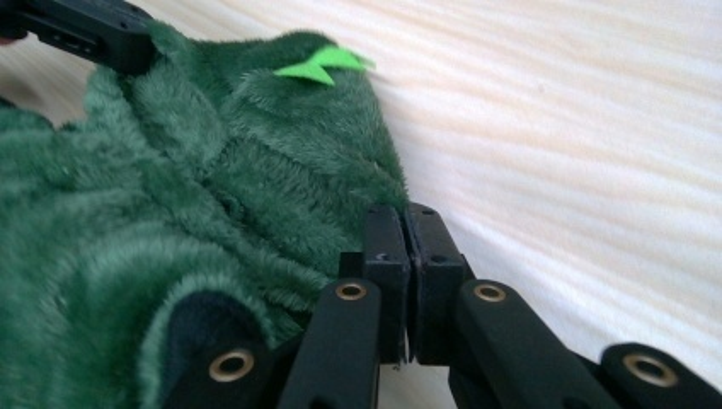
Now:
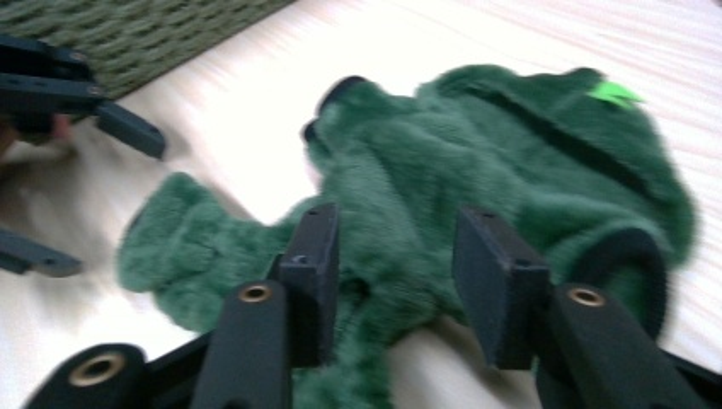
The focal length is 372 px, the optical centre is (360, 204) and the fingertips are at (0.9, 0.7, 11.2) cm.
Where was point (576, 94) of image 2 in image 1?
[256, 75]
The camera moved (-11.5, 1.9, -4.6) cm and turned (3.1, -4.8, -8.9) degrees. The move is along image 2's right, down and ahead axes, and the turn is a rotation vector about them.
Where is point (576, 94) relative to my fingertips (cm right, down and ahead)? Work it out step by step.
Same point in image 1: (256, 75)
Lens distortion: small
Without the rotation = (256, 75) rotated by (-3.1, 4.8, 8.9) degrees = (309, 88)
Shift in x = 309 - 576 = -267 px
Pixels from centre = 309 - 360 = -51 px
Depth = (focal length · move right - pixels from centre · move ahead) / shift = (372 · (-11.5) - (-51) · (-4.6)) / (-267) = (-4278 - 234.6) / (-267) = -4512.6 / (-267) = 16.9 cm
Right of the camera = (x - centre x) · depth / focal length = (576 - 360) · 16.9 / 372 = 9.8 cm
Down from the camera = (y - centre y) · depth / focal length = (94 - 204) · 16.9 / 372 = -5.0 cm
Offset = (right, down, depth) - fingertips = (9.8, -5.0, 16.9) - (0.9, 0.7, 11.2) = (8.9, -5.7, 5.7) cm
Is that point where the fingertips would close? no
